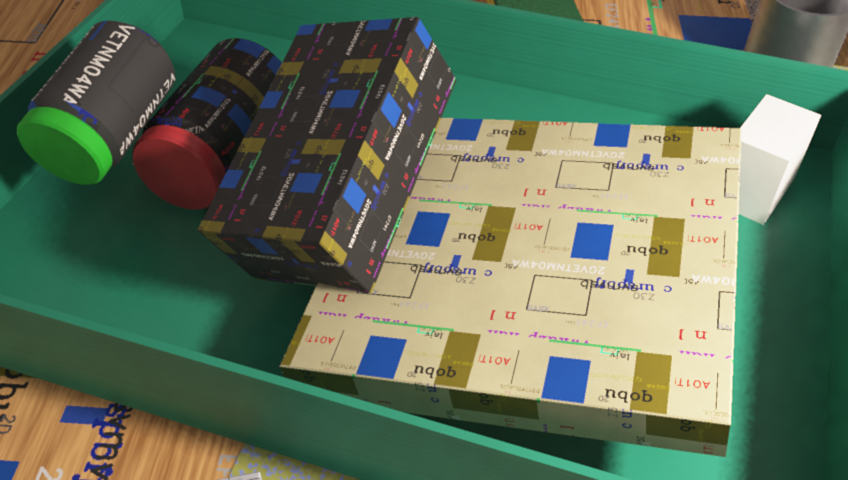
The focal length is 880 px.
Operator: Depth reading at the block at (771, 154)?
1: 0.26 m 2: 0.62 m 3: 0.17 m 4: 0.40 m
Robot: 2
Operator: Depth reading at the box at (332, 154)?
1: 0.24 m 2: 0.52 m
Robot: 2
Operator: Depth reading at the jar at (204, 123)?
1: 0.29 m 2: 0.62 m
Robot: 2
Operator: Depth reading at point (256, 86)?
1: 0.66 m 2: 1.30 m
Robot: 1
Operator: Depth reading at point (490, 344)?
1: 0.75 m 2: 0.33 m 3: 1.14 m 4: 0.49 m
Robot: 4
